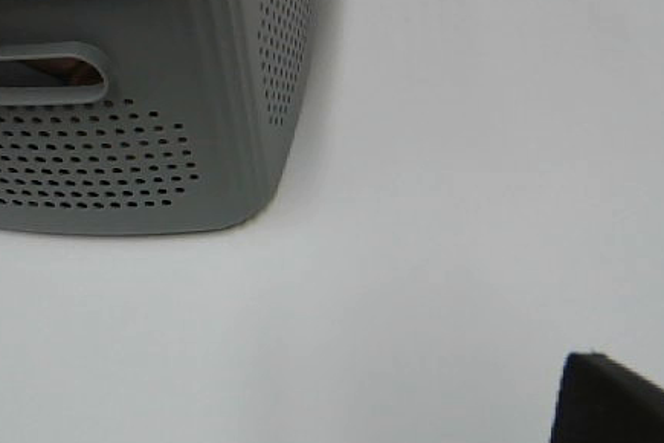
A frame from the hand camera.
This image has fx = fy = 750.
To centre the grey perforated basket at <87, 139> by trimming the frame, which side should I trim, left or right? Right
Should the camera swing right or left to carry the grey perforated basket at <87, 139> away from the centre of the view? Right
